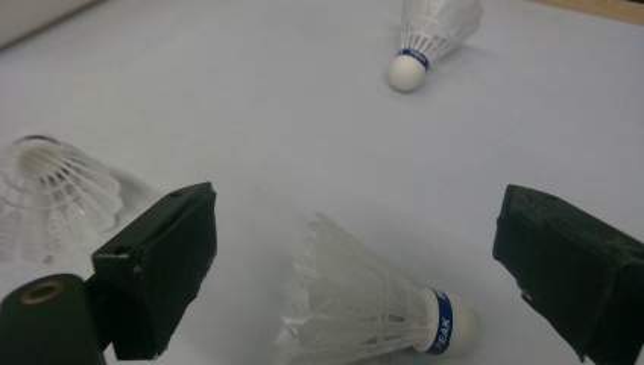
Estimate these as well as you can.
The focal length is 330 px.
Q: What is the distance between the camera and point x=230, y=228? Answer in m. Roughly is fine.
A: 0.19 meters
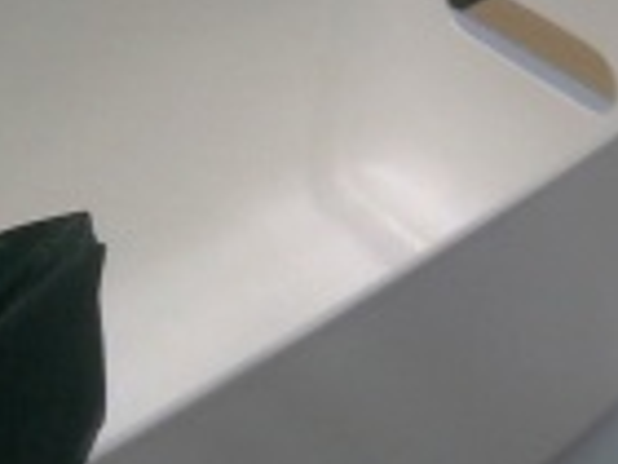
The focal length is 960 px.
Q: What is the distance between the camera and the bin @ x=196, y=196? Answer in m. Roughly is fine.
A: 0.39 meters
